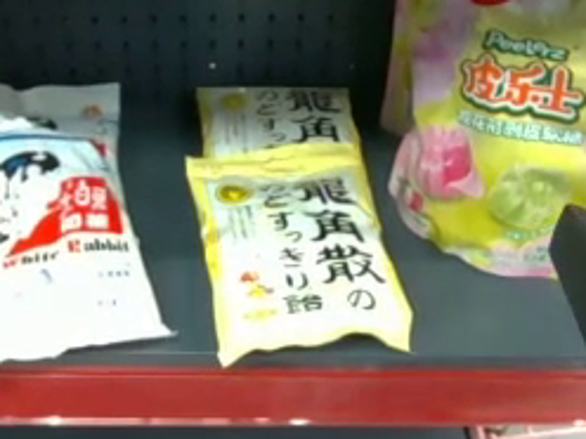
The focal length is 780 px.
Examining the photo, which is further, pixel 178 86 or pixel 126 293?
pixel 178 86

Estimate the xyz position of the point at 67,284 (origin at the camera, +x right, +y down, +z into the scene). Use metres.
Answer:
(-0.132, 0.039, 0.446)

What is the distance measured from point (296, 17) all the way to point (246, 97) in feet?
0.236

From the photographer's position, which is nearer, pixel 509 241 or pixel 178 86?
pixel 509 241

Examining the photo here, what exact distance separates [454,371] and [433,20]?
0.218 m

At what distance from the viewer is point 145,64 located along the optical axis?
2.059ft

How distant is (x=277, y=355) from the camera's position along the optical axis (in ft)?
1.511

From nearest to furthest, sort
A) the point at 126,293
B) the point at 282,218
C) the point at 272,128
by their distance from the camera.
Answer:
the point at 126,293, the point at 282,218, the point at 272,128

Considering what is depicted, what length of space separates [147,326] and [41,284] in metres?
0.067

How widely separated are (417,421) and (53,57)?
1.282 ft

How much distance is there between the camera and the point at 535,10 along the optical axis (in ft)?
1.613

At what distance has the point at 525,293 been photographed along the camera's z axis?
1.758 ft

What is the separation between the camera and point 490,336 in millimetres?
504

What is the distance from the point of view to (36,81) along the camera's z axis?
628mm

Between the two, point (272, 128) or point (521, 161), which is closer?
point (521, 161)

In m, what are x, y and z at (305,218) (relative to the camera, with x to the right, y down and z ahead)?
(0.008, 0.001, 0.527)

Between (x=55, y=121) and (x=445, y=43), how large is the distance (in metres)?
0.288

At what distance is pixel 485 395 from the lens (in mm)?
488

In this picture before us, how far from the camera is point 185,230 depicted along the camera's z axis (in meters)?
0.536

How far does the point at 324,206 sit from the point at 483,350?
13.8 cm

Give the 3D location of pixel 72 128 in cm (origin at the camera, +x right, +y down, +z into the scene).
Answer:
(-16.7, -6.8, 58.0)

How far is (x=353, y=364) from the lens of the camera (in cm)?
47.0

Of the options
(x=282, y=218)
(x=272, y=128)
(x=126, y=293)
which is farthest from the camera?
(x=272, y=128)
